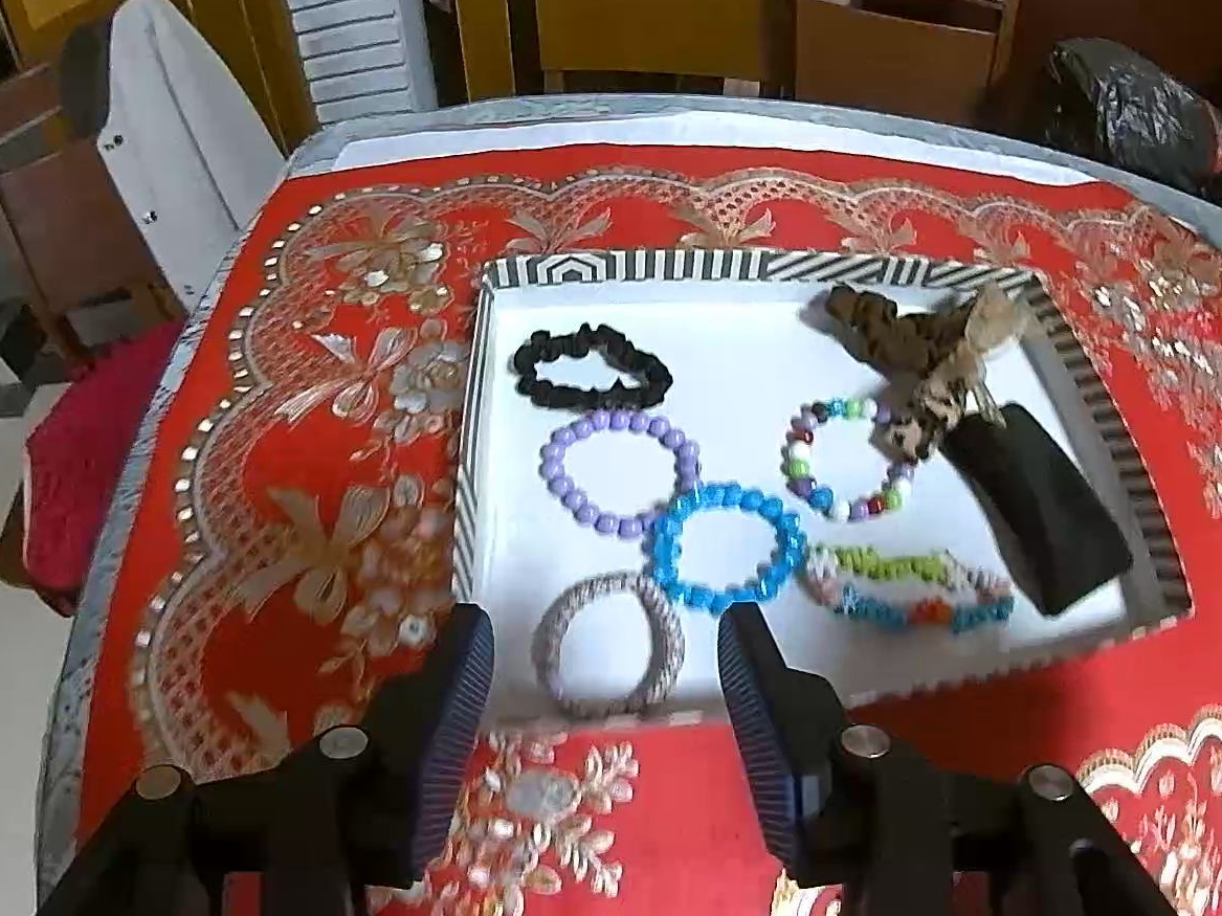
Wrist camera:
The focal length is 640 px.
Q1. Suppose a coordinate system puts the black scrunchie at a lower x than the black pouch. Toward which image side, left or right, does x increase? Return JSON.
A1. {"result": "right"}

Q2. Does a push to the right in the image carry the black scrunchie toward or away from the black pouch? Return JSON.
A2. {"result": "toward"}

